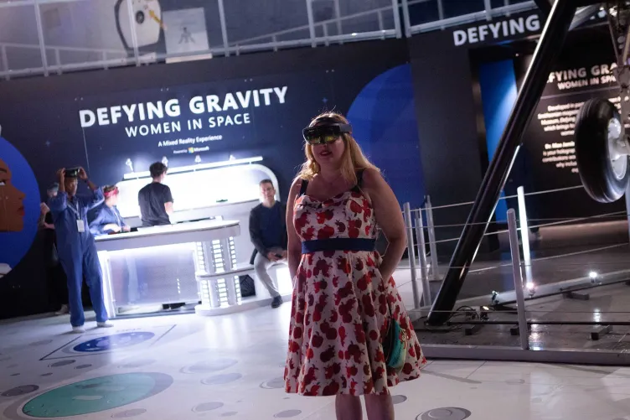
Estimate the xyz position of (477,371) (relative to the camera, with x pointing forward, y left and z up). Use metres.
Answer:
(4.26, -0.97, -0.97)

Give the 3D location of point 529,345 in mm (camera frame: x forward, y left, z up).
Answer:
(4391, -1325, -837)

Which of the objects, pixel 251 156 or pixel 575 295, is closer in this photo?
pixel 575 295

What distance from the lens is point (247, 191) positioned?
9.02m

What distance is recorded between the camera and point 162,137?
30.0 feet

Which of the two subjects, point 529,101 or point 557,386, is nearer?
point 557,386

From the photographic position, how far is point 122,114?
9070 mm

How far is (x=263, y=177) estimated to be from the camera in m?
9.11

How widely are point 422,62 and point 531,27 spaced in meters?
1.46

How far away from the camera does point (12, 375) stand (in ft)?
18.6

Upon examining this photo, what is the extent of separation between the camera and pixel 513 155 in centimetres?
486

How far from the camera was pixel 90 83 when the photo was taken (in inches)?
355

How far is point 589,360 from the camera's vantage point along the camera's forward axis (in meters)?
4.09

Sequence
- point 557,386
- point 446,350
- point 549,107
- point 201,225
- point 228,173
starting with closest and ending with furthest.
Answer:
point 557,386, point 446,350, point 201,225, point 228,173, point 549,107

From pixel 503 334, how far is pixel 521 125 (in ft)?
4.63

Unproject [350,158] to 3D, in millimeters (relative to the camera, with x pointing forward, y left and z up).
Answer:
(2854, -143, 208)

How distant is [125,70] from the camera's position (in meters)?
9.07

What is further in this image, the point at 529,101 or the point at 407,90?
the point at 407,90

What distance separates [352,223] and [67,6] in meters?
7.73

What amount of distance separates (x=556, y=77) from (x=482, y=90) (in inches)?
46.0

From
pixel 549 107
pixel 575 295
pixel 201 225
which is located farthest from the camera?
pixel 549 107

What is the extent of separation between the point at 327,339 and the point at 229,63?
6.94 m

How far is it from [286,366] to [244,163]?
21.0 feet
